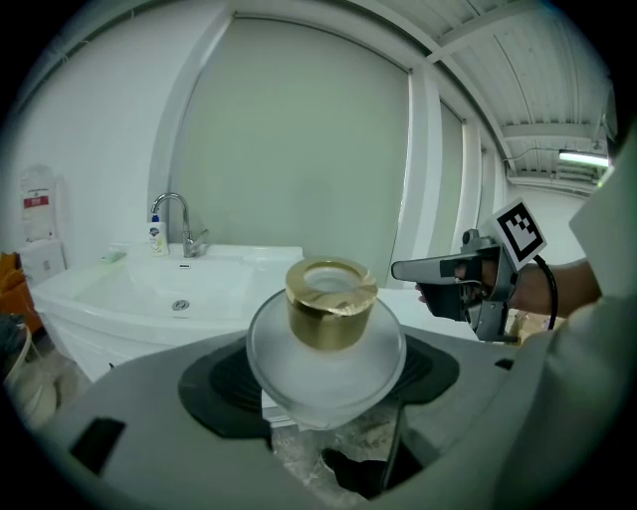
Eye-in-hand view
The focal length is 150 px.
| distance from camera to the pale green wall @ (298, 149) | 29.5 inches |
| 3D dist the spot at (264, 128) to the spot at (298, 253) | 28.2 inches |
| the pale green wall @ (298, 149) distance from the spot at (389, 204) | 29.5 inches |
| the spot at (195, 202) range from camera | 25.4 inches |
| camera-nearest of the spot at (298, 253) and the spot at (377, 160) | the spot at (298, 253) |
| depth reading for the spot at (321, 184) | 33.5 inches |
| larger camera distance the spot at (264, 128) or the spot at (389, 204) | the spot at (389, 204) |
| the spot at (185, 304) depth value | 17.5 inches |
